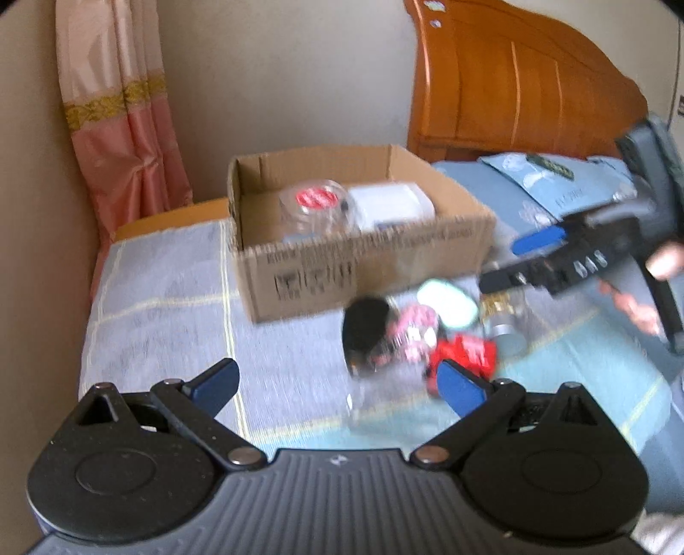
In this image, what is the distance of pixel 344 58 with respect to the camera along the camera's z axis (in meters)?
0.78

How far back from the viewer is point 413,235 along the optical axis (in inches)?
10.36

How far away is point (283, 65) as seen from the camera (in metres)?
0.75

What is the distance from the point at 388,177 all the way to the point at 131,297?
16.10 inches

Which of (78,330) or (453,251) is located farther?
(78,330)

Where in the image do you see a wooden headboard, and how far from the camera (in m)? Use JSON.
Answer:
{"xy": [513, 86], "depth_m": 0.778}

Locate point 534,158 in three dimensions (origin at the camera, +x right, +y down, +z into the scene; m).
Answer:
(0.584, -0.383, 0.763)

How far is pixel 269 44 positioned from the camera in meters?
0.69

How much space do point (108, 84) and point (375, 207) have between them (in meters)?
0.55

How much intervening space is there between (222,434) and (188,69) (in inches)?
38.01

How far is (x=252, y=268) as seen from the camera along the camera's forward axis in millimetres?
233

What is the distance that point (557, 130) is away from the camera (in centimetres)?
90.1

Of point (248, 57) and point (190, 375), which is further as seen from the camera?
point (248, 57)

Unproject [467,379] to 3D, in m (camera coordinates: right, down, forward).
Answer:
(0.047, 0.034, 0.107)

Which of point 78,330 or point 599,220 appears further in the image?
point 78,330

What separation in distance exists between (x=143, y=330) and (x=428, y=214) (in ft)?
1.03

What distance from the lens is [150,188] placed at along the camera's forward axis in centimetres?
57.4

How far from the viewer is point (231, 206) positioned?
11.35 inches
